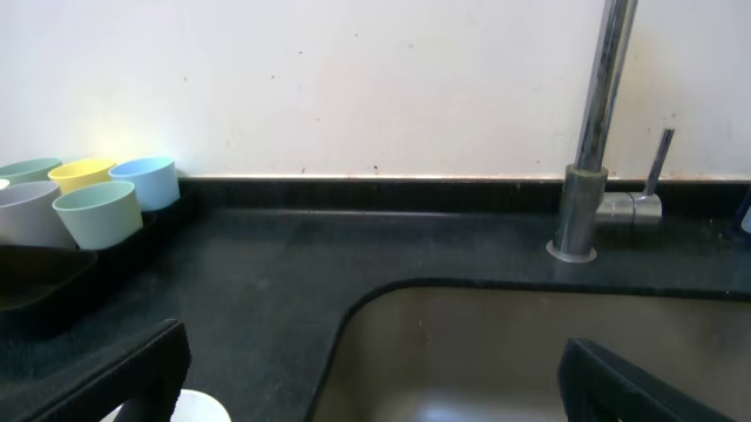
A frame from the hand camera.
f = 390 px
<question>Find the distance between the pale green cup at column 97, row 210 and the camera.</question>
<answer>Roughly 38 cm.</answer>
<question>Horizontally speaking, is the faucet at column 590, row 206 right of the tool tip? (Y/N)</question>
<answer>Y.</answer>
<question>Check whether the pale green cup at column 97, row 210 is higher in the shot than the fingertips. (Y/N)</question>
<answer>Y.</answer>
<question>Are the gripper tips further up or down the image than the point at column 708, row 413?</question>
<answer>Up.</answer>
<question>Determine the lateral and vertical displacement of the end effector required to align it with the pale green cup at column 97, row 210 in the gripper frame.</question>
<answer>28 cm left, then 10 cm down.</answer>
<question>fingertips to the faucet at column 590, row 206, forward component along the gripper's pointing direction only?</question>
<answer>Roughly 26 cm.</answer>
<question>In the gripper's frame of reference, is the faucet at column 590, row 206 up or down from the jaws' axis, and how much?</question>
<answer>9 cm down.</answer>
